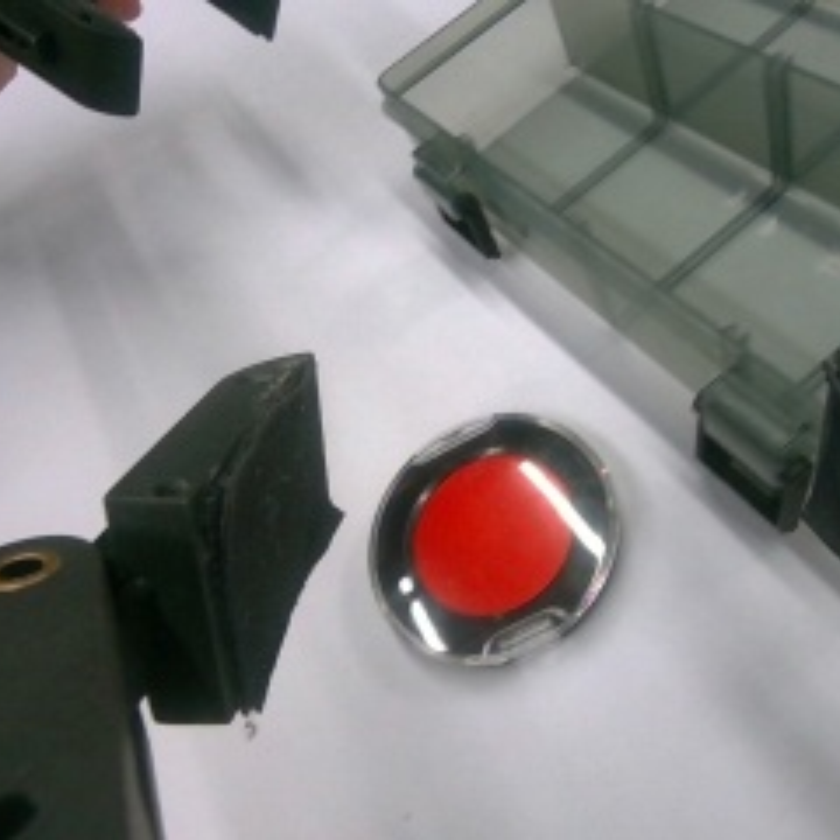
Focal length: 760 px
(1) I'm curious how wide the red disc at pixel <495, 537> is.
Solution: 3.8 centimetres
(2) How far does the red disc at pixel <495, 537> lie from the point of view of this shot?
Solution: 17.8 centimetres
